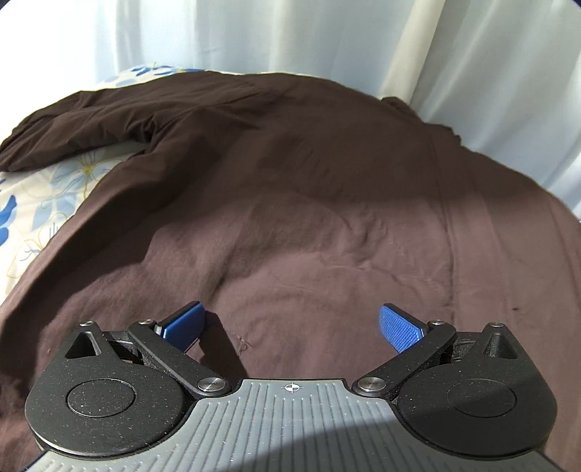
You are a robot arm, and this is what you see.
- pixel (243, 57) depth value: 450 mm
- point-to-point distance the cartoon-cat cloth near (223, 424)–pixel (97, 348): cartoon-cat cloth not visible
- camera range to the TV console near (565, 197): not in view
